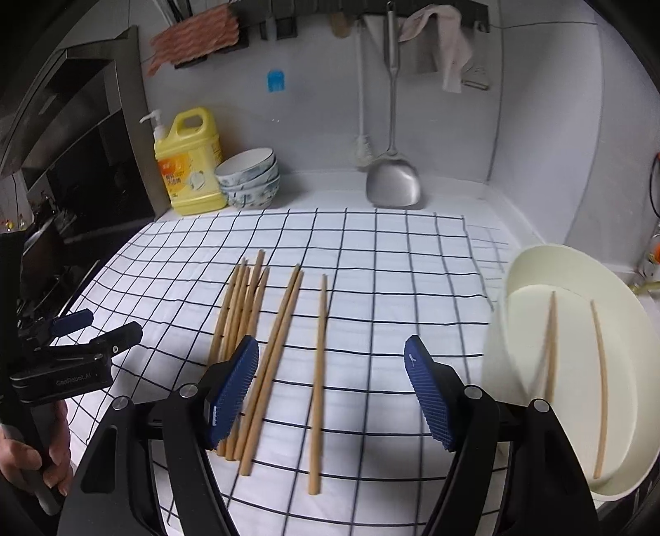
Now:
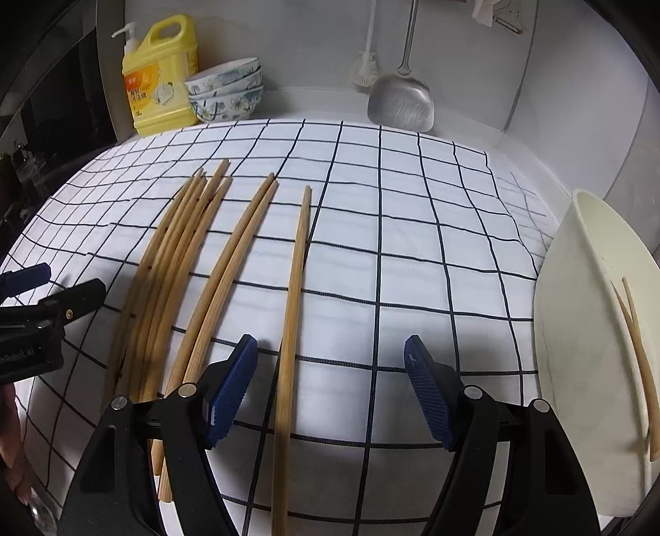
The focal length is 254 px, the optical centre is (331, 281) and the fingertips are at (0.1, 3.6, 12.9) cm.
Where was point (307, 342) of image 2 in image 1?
[329, 377]
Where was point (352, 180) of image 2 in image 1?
[355, 265]
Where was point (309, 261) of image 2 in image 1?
[328, 330]
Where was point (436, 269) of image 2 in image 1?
[412, 328]
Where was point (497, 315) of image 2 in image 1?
[454, 354]
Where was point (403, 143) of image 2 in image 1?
[393, 223]
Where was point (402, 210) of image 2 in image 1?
[390, 286]
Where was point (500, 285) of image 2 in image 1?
[459, 334]
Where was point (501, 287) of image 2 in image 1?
[460, 334]
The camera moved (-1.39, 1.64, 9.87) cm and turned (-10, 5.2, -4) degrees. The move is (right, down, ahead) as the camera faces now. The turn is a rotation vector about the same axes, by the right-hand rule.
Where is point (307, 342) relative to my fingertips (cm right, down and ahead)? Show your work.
In image 1: (329, 377)
Lens distortion: too large to triangulate
Depth by eye ≈ 12.7 cm
Right of the camera = (x − centre x) × depth / focal length = (307 − 331) × 12.7 / 254 = -1.2 cm
Down from the camera = (y − centre y) × depth / focal length = (342 − 281) × 12.7 / 254 = 3.0 cm
Offset = (right, down, depth) − fingertips = (-1.2, 3.0, 12.7) − (0.1, 3.6, 12.9) = (-1.3, -0.6, -0.2) cm
Would closing now pinch that exact spot? yes
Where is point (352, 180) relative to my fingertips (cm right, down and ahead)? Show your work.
In image 1: (355, 265)
Lens distortion: too large to triangulate
Depth by eye ≈ 21.6 cm
Right of the camera ≈ 1.9 cm
Down from the camera ≈ -9.1 cm
Offset = (right, down, depth) − fingertips = (1.9, -9.1, 21.6) − (0.1, 3.6, 12.9) = (1.8, -12.7, 8.7) cm
Would closing now pinch that exact spot? no
